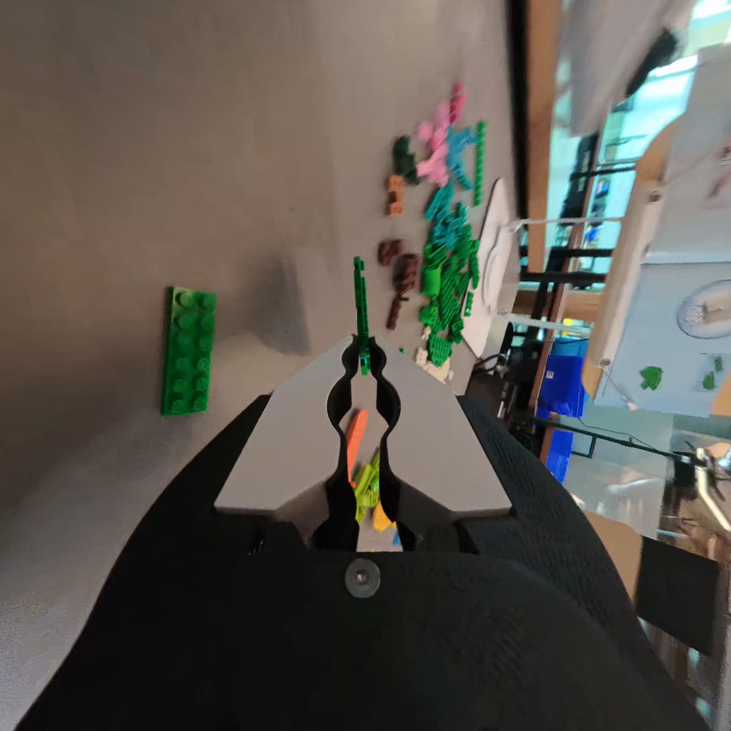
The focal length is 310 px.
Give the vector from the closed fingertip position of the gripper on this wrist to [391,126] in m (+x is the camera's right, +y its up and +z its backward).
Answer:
(0.017, 0.143, -0.048)

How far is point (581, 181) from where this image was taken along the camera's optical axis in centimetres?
204.6

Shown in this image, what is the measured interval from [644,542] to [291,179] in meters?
1.739

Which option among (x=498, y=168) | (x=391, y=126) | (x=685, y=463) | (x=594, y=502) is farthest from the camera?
(x=594, y=502)

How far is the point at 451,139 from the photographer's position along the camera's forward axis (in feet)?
0.880

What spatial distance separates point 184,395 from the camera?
120mm

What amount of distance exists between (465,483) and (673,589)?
1.667 m

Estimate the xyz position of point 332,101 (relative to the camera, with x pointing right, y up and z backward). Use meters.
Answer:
(-0.017, 0.135, -0.157)

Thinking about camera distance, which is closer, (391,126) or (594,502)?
(391,126)

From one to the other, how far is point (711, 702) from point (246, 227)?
14.750 feet

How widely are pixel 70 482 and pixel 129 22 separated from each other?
0.458 feet

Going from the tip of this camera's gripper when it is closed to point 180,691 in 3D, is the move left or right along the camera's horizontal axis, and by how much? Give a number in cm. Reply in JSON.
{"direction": "left", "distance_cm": 2.3}

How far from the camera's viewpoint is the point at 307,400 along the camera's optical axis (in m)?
0.094

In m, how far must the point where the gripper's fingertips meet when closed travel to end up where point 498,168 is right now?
0.401

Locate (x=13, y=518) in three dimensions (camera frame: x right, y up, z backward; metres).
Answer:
(-0.101, -0.044, -0.088)

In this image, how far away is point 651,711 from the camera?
0.126ft

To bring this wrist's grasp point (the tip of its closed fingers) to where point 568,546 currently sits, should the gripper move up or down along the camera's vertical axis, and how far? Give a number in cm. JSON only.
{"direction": "down", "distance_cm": 4.8}

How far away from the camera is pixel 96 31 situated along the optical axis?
0.084m

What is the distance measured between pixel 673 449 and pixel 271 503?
14.577ft

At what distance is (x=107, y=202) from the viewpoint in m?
0.093

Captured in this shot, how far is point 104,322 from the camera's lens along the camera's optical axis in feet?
0.319

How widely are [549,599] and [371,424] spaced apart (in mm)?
210

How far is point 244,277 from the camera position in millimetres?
135

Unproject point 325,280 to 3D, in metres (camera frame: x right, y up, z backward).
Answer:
(-0.023, 0.049, -0.177)

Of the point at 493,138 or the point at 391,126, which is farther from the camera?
the point at 493,138

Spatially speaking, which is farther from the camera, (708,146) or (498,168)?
(498,168)

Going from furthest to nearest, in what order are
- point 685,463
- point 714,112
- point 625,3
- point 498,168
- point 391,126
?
point 685,463
point 498,168
point 714,112
point 391,126
point 625,3
